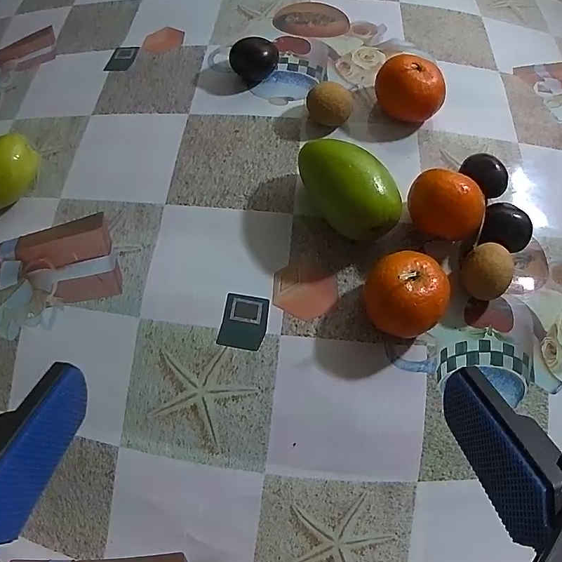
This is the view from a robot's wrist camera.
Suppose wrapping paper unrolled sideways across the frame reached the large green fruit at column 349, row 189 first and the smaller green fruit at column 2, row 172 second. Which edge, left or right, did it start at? right
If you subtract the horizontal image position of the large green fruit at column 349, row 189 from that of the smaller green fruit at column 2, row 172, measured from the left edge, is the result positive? no
